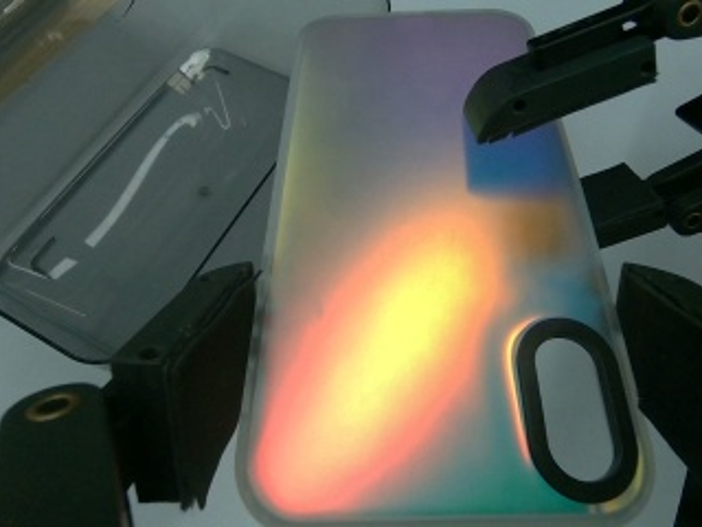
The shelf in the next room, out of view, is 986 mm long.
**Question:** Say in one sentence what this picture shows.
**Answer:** It shows a shiny, multicoloured phone case between dark gripper parts, with a see-through grey item behind it.

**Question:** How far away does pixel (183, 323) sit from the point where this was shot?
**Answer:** Approx. 2.9 inches.

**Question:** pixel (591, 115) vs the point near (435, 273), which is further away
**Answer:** Pixel (591, 115).

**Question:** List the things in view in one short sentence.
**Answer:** There is an iridescent phone case, a grey see-through flat item, dark gripper parts and a pale surface.

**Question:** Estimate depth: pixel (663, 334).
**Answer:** Approx. 2.9 inches.

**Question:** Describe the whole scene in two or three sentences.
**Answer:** A translucent phone case with an iridescent sheen and a black-rimmed oval opening lies on a pale surface, glowing yellow, orange and pink across its middle. Dark gripper parts reach in from the left and right edges. Behind it on the left is a clear or grey flat piece with bright reflections on it.

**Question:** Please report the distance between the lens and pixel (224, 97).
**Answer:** Approx. 13.9 inches.

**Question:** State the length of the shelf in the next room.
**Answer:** 986 mm

